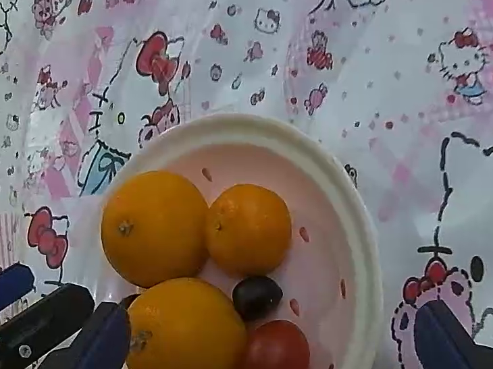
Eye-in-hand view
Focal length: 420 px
If the screen darkens row by row starting at the top, which of the dark grape at column 256, row 297 or the small mandarin at column 248, row 230 goes dark first? The small mandarin
Starting a slow upward pan at the bottom of the picture, which would a viewer see before the other: the red tomato at column 273, row 361 or the small mandarin at column 248, row 230? The red tomato
